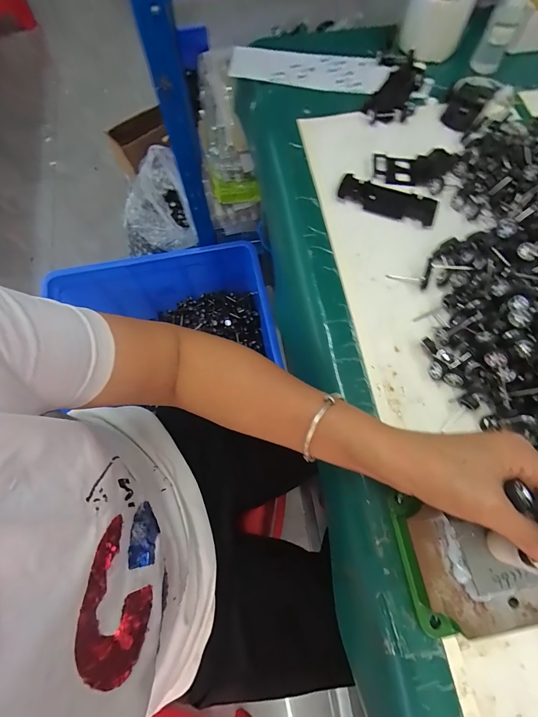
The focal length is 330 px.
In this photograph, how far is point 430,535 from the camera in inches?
10.67

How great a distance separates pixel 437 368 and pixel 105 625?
0.346 m

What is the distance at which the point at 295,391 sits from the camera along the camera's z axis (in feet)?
0.914

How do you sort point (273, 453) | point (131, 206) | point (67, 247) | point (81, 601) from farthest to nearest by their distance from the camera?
point (67, 247), point (131, 206), point (273, 453), point (81, 601)

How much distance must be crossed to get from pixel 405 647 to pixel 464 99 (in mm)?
651

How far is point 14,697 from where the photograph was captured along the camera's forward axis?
0.156 meters

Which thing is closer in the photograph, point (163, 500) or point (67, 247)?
point (163, 500)

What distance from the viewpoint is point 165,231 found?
3.387 feet

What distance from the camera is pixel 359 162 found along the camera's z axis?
1.459 feet

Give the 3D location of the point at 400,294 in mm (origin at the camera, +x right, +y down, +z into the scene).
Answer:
(152, -74, 387)

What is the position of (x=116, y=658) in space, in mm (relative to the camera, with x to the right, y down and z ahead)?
(-96, 190, 212)

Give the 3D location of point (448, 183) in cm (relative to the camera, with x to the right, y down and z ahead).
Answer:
(23.2, -22.6, 43.3)

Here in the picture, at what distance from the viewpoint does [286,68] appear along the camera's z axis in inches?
19.89

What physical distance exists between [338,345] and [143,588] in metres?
0.275

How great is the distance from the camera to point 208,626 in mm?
395

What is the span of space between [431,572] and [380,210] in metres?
0.391

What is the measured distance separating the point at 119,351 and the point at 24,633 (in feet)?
0.551

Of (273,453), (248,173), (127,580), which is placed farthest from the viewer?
(248,173)

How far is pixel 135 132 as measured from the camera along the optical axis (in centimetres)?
123.0

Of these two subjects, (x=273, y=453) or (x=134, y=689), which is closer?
(x=134, y=689)

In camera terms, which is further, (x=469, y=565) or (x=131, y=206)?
(x=131, y=206)

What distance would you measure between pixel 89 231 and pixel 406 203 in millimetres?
1524

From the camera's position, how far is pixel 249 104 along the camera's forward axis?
1.747 feet
